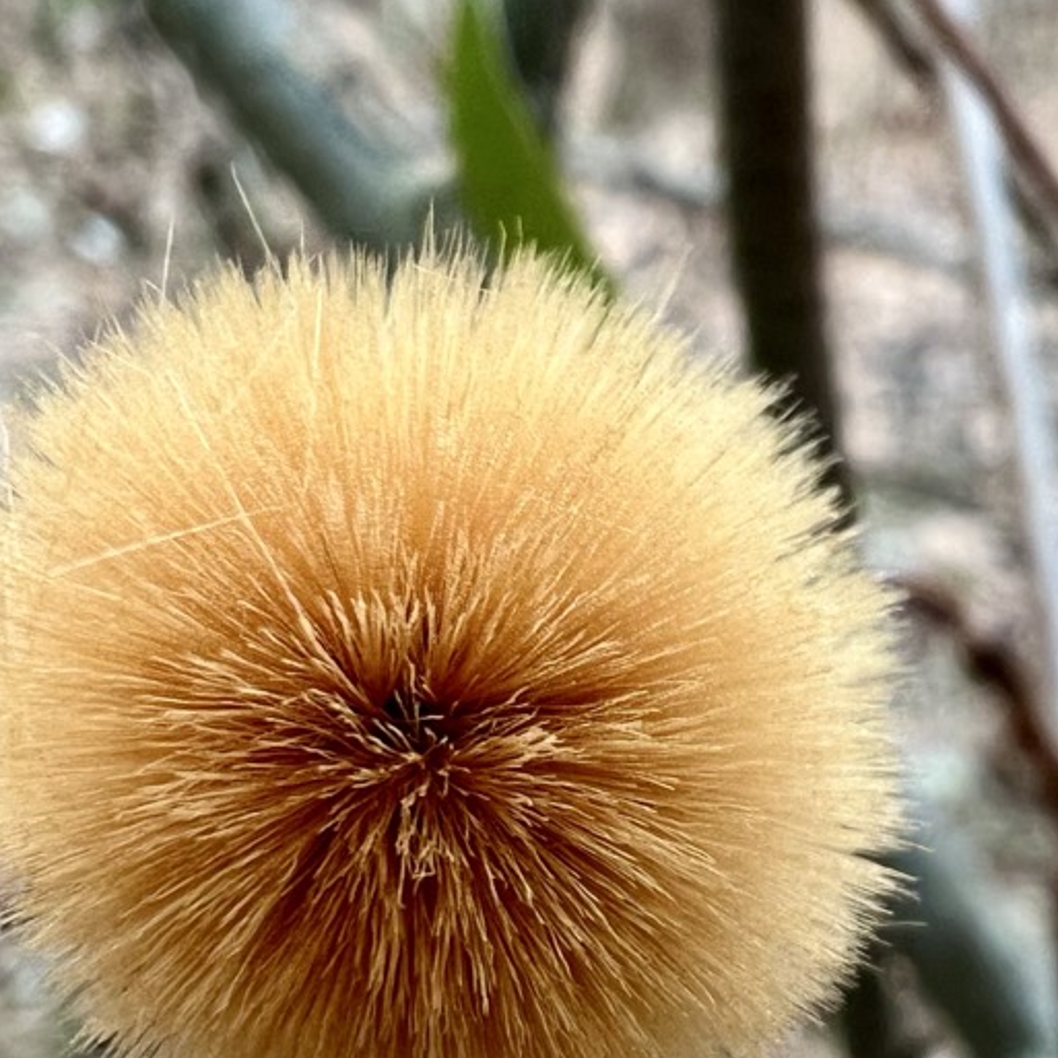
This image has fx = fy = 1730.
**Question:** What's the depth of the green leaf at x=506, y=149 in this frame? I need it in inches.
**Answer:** The depth is 4.4 inches.

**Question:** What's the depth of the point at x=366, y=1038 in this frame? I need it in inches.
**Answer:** The depth is 3.5 inches.

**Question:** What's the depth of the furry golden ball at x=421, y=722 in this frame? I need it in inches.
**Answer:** The depth is 3.6 inches.

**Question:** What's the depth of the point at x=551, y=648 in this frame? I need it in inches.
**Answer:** The depth is 3.5 inches.

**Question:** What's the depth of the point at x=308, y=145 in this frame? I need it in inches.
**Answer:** The depth is 6.2 inches.

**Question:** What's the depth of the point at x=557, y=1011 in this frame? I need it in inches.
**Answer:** The depth is 3.4 inches.

